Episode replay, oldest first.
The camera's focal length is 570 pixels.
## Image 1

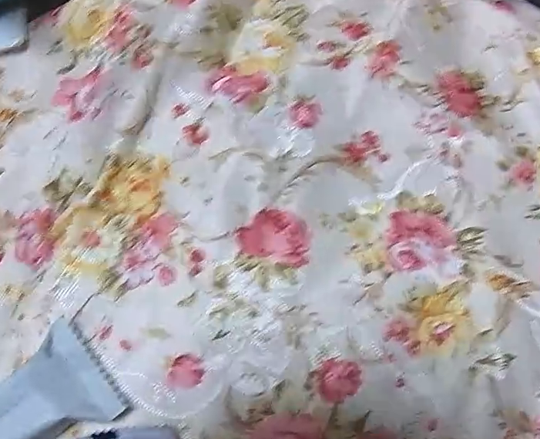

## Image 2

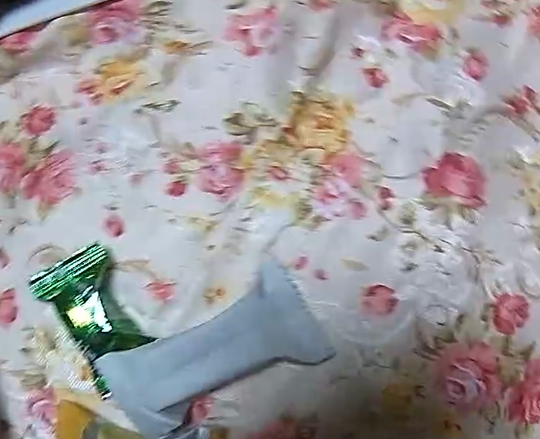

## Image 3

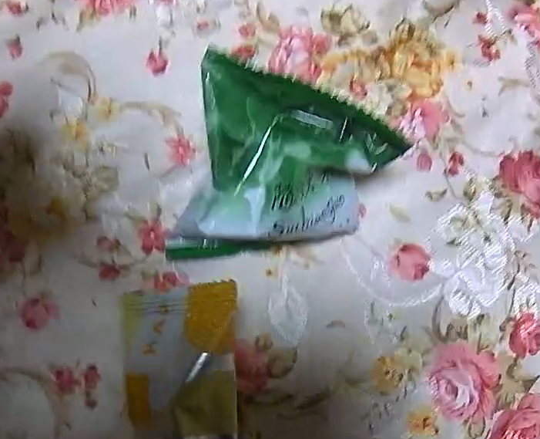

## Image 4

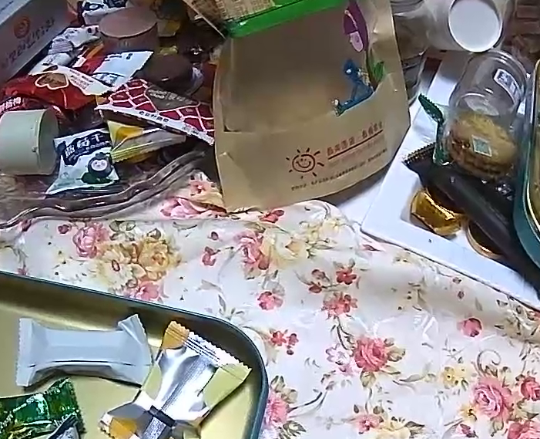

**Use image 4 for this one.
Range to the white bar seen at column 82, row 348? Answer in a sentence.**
The white bar seen at column 82, row 348 has a depth from the camera of 295 millimeters.

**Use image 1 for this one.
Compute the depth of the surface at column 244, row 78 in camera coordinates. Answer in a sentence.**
Along the camera's viewing axis, the surface at column 244, row 78 is 225 millimeters out.

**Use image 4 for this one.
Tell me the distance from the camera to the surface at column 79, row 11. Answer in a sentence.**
The z-distance from the camera to the surface at column 79, row 11 is 490 millimeters.

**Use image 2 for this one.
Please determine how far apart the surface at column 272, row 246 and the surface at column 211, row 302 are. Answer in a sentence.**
The surface at column 211, row 302 lies at a distance from the surface at column 272, row 246 of about 32 millimeters.

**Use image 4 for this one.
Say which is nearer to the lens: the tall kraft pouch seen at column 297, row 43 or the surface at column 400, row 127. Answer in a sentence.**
Looking at the tall kraft pouch seen at column 297, row 43 and the surface at column 400, row 127, the camera sits closer to the tall kraft pouch seen at column 297, row 43.

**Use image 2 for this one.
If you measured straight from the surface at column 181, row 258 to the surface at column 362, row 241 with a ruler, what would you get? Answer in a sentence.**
distance from the surface at column 181, row 258 to the surface at column 362, row 241 is roughly 69 millimeters

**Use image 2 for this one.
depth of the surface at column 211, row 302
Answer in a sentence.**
Judging by eye, the surface at column 211, row 302 is 216 millimeters from the camera.

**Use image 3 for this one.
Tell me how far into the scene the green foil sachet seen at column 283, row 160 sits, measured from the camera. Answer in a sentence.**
Judging by eye, the green foil sachet seen at column 283, row 160 is 165 millimeters from the camera.

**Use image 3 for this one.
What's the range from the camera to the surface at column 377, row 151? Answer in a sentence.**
The surface at column 377, row 151 has a depth from the camera of 165 millimeters.

